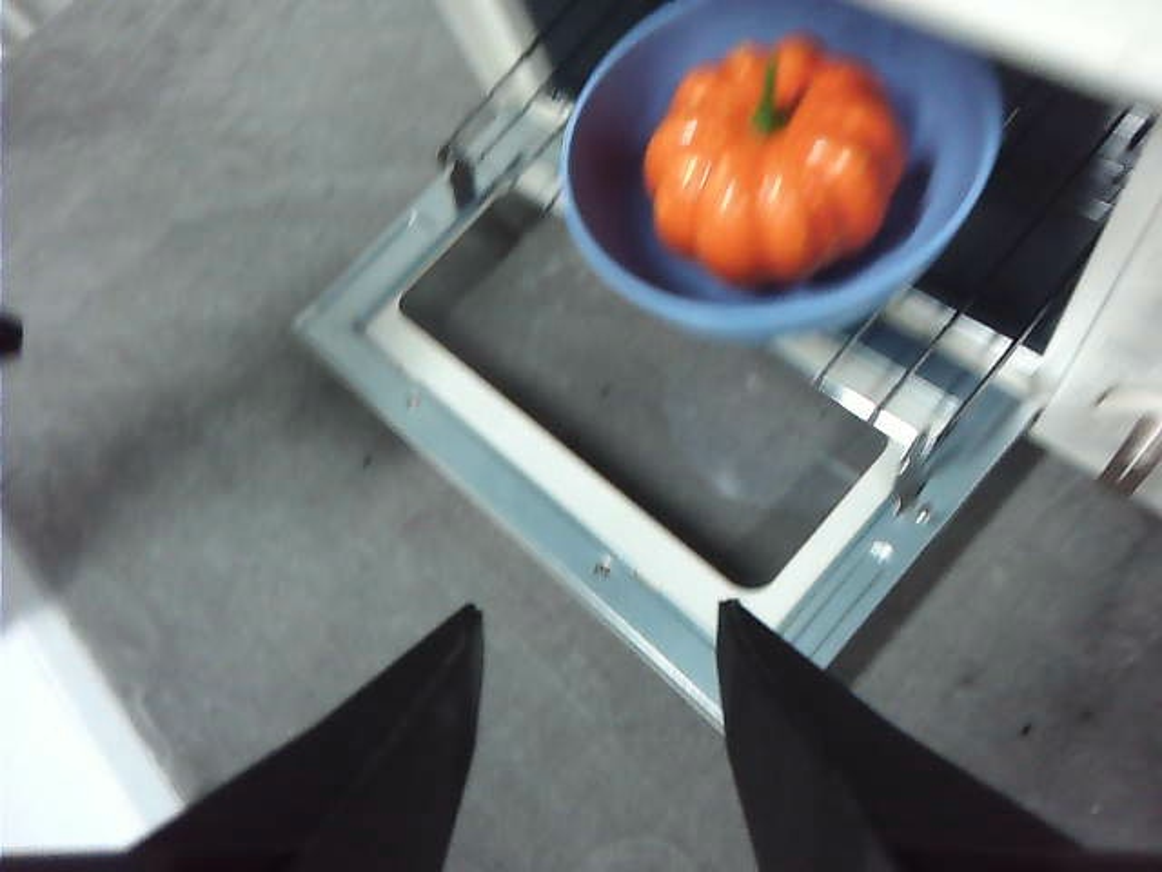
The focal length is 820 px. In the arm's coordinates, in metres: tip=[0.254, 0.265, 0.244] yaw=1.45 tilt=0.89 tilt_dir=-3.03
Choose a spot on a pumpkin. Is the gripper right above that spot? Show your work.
Pumpkin: pixel (774, 153)
Where the gripper would land: (752, 775)
Offset right in the picture ≈ 0.035 m
Offset up in the picture ≈ 0.162 m
Picture right, in the arm's axes = (cos(yaw), sin(yaw)) = (cos(1.45), sin(1.45)) = (0.121, 0.993)
Picture up, in the arm's axes = (-sin(yaw), cos(yaw)) = (-0.993, 0.121)
Move = offset right × picture right + offset up × picture up = 0.035 × (0.121, 0.993) + 0.162 × (-0.993, 0.121) = (-0.157, 0.054) m
Target = tip + move = (0.254, 0.265) + (-0.157, 0.054) = (0.097, 0.319) m
Distance to move = √((-0.157)² + 0.054²) = 0.166 m
Lined up (within 0.02 m)? 0.166 ≥ 0.02, so no
